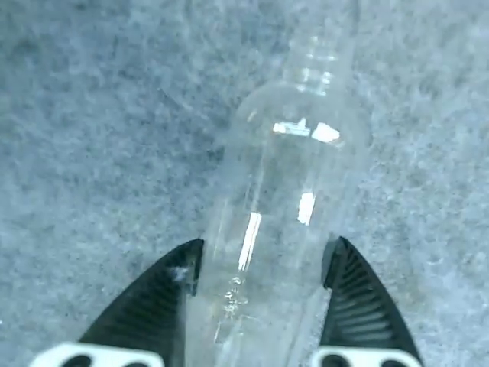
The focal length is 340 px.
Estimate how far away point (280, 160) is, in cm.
12.3
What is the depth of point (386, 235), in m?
0.144
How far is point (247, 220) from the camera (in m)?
0.130
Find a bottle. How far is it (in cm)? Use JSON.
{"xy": [298, 145], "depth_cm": 12.2}
